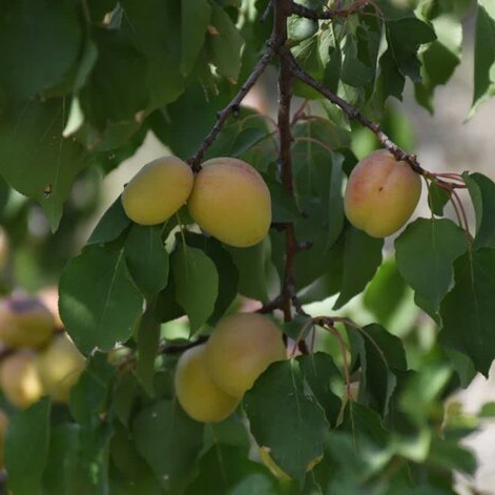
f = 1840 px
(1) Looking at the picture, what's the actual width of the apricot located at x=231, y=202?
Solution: Just about 45 millimeters.
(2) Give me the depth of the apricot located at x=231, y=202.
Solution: Somewhere near 851 millimeters.
